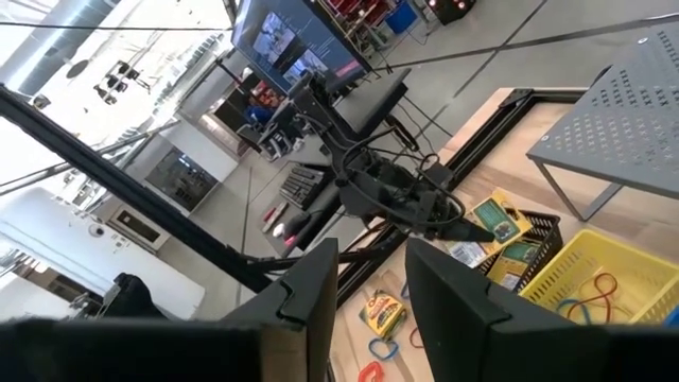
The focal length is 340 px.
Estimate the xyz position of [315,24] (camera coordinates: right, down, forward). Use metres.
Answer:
(-0.072, -0.486, 0.997)

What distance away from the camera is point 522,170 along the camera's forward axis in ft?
2.224

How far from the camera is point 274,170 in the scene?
16.110 ft

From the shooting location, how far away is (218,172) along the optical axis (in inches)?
196.68

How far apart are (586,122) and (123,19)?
4610mm

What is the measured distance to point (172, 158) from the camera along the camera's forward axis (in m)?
4.795

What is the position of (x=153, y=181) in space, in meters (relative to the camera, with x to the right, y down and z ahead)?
(-2.579, -0.143, 4.729)

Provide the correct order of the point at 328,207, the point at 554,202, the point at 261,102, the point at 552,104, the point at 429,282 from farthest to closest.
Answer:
the point at 261,102, the point at 328,207, the point at 552,104, the point at 554,202, the point at 429,282

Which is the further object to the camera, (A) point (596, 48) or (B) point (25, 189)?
(B) point (25, 189)

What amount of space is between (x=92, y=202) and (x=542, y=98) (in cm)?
493.3

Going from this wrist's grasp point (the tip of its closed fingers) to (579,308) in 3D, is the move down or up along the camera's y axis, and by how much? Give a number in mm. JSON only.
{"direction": "down", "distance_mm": 127}

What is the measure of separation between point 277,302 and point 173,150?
17.336 ft

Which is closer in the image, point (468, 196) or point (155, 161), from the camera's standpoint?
point (468, 196)

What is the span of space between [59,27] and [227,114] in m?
1.964

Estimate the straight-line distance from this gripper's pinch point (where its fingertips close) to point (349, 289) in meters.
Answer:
0.737

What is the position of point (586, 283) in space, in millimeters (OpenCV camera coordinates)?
(319, 119, 443)

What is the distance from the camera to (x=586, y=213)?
1.684 feet

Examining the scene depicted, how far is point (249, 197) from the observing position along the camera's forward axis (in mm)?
4827

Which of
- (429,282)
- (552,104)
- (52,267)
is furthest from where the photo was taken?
(52,267)

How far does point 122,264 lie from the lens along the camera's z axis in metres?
3.743

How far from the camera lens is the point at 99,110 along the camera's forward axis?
396.7 cm

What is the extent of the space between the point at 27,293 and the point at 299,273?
4678mm

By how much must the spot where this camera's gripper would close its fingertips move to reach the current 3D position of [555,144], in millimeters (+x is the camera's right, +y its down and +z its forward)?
(262, -79, 325)

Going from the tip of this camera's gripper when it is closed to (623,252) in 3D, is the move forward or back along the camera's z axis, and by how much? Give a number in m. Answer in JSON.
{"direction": "forward", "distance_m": 0.288}

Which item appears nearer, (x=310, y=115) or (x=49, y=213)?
(x=310, y=115)

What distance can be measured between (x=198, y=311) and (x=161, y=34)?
333.4cm

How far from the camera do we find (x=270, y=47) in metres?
1.269
